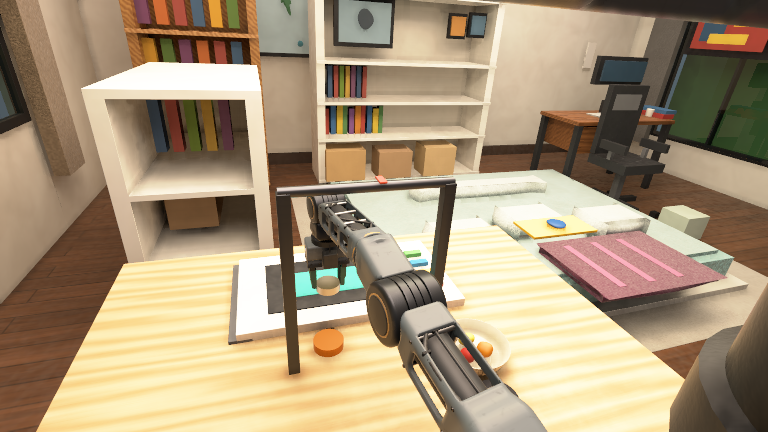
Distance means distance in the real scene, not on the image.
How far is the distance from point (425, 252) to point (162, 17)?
324.0 cm

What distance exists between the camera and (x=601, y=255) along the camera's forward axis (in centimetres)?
247.1

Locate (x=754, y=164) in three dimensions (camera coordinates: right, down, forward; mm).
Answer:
(4057, -564, 4245)

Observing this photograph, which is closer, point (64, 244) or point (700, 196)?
point (64, 244)

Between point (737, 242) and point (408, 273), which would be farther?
point (737, 242)

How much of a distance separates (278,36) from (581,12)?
388.9 cm

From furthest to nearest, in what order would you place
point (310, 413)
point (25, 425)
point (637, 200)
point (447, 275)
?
point (637, 200)
point (25, 425)
point (447, 275)
point (310, 413)

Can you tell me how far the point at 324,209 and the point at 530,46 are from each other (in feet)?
17.14

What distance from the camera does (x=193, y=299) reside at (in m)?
1.12

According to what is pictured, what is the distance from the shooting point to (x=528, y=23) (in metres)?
4.90

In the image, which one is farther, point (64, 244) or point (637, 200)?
point (637, 200)

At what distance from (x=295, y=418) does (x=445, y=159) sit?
385.3 cm

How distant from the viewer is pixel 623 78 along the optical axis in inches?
167.19

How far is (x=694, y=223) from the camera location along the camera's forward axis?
3.31 metres

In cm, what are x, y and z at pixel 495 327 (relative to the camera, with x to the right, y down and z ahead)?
(28.8, 28.8, 100.3)

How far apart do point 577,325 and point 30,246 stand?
3199mm

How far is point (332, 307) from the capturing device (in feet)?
3.54

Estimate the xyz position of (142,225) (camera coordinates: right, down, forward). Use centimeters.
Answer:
(-115.1, 4.5, 184.7)

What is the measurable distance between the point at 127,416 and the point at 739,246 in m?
4.41

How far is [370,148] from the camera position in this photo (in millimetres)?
4647

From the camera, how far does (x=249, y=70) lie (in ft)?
7.70

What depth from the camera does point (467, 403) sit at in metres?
0.43

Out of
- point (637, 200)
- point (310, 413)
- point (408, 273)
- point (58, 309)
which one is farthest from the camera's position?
point (637, 200)
